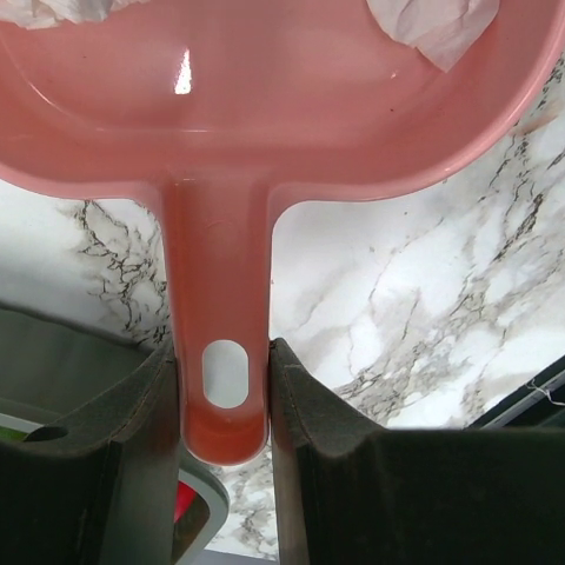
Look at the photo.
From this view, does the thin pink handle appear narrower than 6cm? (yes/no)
yes
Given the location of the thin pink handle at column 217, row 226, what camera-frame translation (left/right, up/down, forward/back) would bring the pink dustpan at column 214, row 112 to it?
0.2cm to the right / 3.4cm down / 1.5cm back
